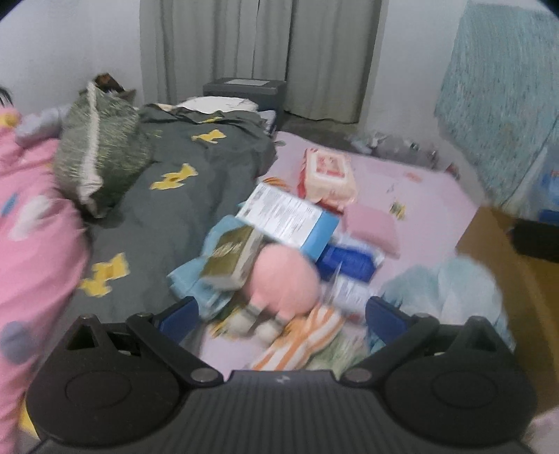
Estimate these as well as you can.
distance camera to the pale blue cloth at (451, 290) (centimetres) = 24.1
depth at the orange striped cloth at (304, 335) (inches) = 10.2
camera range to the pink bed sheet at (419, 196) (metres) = 0.579
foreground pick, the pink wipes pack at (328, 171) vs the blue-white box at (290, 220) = blue-white box
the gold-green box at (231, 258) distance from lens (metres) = 0.268
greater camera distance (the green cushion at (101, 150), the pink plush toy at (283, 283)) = green cushion
